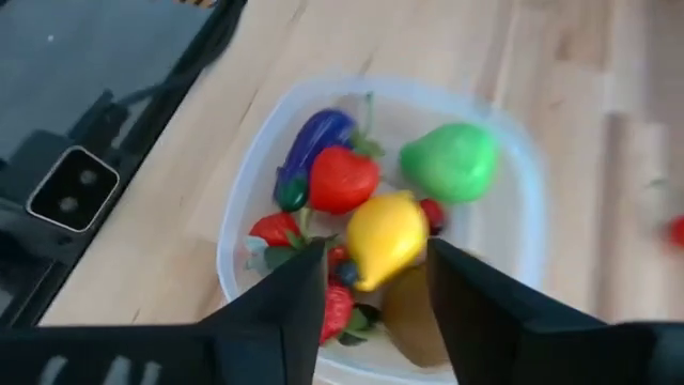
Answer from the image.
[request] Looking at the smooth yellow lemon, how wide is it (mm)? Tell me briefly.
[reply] 43 mm, roughly.
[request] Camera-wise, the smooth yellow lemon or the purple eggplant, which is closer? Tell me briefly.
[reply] Looks like the smooth yellow lemon.
